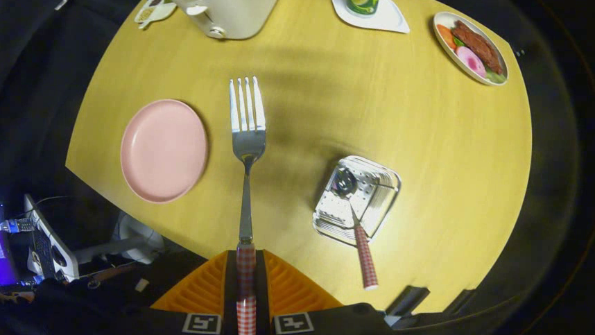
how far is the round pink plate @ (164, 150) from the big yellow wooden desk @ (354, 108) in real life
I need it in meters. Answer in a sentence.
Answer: The distance separating the big yellow wooden desk @ (354, 108) and the round pink plate @ (164, 150) is roughly 0.336 m.
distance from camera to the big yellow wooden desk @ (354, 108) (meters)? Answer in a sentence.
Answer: The picture puts the big yellow wooden desk @ (354, 108) at a depth of 0.328 m.
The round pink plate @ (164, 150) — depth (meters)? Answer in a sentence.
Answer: The depth of the round pink plate @ (164, 150) is 0.362 m.
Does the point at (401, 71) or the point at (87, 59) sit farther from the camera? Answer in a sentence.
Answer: Measured from the camera, the farther of the point at (401, 71) and the point at (87, 59) is the point at (87, 59).
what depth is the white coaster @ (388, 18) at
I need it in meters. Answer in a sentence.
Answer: From the viewpoint of this photo, the white coaster @ (388, 18) is 0.312 m away.
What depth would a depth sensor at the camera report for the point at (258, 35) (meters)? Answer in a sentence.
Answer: The camera is separated from the point at (258, 35) by 0.356 m.
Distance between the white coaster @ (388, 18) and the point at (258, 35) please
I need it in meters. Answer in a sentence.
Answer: distance from the white coaster @ (388, 18) to the point at (258, 35) is roughly 0.258 m
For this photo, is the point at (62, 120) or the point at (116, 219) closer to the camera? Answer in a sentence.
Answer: Of the point at (116, 219) and the point at (62, 120), the one nearer the lens is the point at (62, 120).
